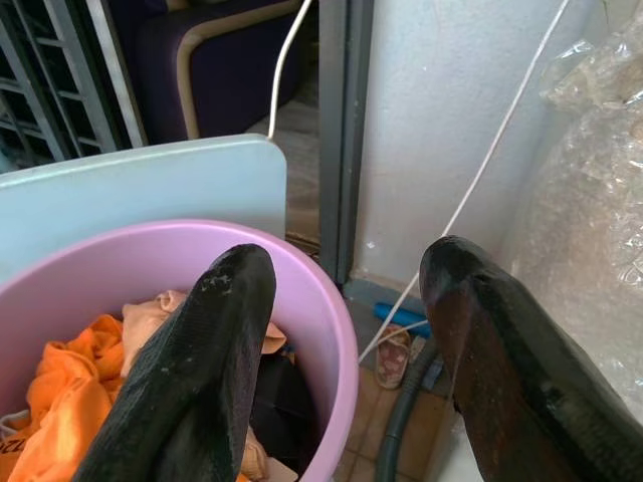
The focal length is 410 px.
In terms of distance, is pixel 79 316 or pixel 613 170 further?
pixel 79 316

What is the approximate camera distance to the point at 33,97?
1.05 m

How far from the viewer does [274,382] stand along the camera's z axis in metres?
0.39

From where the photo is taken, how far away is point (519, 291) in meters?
0.07

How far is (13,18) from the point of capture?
3.122 feet

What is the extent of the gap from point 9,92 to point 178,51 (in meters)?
0.48

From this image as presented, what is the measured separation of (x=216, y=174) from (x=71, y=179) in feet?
0.47

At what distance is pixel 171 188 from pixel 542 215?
14.39 inches

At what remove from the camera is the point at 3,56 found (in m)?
1.01

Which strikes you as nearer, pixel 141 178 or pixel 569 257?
pixel 569 257

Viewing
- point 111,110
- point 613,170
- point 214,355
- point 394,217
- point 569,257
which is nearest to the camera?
point 214,355

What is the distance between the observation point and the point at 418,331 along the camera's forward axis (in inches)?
39.66

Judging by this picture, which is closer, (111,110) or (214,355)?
(214,355)

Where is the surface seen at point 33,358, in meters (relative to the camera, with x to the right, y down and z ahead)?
(-0.288, 0.118, 0.397)

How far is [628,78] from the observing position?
0.17m

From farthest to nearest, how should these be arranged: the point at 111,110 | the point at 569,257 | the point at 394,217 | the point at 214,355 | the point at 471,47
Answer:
the point at 111,110 > the point at 394,217 > the point at 471,47 > the point at 569,257 > the point at 214,355

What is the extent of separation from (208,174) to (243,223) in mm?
77

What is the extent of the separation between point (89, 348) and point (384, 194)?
0.67 metres

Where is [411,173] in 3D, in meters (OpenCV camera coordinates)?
(0.183, -0.141, 0.864)

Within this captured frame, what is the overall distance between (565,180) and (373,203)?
0.71 m

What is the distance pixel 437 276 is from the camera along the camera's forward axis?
0.09m

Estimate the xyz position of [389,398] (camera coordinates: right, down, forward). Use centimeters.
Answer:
(14.8, 36.9, 93.9)

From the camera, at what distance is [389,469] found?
819 millimetres
